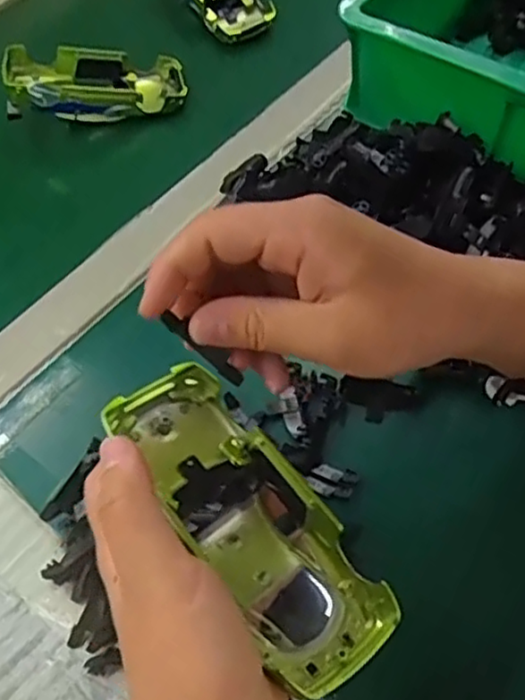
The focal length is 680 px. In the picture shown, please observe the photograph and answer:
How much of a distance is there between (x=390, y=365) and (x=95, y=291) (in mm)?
224

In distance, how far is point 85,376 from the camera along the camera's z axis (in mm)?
389

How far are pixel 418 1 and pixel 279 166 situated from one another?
0.230 metres

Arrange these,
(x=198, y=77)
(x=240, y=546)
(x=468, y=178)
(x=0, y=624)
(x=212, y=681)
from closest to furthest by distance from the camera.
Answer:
(x=212, y=681)
(x=240, y=546)
(x=0, y=624)
(x=468, y=178)
(x=198, y=77)

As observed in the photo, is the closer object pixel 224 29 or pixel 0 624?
pixel 0 624

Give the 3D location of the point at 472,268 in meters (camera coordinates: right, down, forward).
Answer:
(0.077, -0.029, 0.250)

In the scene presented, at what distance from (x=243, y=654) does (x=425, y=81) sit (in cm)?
34.8

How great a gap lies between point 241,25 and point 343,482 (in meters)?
0.406

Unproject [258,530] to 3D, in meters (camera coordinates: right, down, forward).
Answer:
(-0.002, 0.075, 0.281)

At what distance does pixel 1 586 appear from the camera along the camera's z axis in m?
0.323

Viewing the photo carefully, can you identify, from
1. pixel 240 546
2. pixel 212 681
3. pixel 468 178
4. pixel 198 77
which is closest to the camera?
pixel 212 681

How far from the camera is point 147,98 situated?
0.541m

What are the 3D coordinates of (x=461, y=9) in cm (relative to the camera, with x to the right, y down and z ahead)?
(15.7, -26.8, 54.4)

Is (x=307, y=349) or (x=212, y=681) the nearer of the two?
(x=212, y=681)

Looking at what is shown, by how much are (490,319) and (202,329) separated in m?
0.106

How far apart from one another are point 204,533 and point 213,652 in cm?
8.2

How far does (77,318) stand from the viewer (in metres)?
0.406

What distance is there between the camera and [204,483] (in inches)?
11.29

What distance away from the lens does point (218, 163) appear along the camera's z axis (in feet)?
1.612

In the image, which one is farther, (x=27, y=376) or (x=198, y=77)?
(x=198, y=77)

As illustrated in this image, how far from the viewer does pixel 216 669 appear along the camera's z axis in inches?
7.90

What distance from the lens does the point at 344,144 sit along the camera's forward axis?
42.6cm

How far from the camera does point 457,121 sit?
1.415ft
